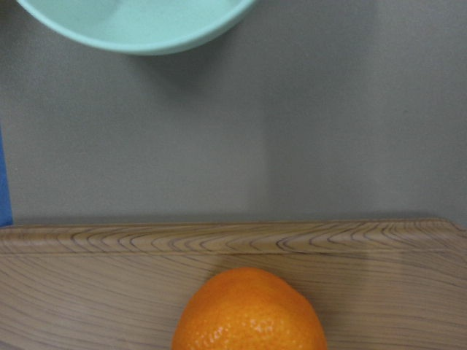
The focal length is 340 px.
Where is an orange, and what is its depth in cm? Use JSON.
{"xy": [245, 309], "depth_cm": 14.6}
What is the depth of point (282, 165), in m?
0.195
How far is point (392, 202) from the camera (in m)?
0.193
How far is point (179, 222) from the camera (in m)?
0.199
